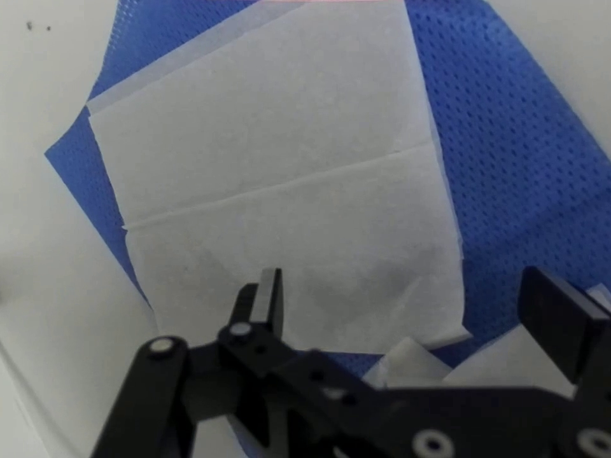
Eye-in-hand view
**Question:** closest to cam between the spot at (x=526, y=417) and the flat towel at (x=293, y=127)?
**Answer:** spot at (x=526, y=417)

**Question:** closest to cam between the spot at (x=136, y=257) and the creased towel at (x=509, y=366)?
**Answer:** creased towel at (x=509, y=366)

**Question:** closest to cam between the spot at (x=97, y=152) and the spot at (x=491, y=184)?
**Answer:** spot at (x=491, y=184)

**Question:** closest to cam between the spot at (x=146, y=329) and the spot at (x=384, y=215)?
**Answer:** spot at (x=384, y=215)

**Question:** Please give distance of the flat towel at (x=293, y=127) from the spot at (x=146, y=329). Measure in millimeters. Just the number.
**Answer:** 189

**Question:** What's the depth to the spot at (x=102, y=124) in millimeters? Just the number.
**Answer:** 252

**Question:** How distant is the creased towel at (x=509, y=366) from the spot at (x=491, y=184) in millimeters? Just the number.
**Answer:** 70

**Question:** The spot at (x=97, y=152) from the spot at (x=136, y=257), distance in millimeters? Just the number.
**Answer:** 68

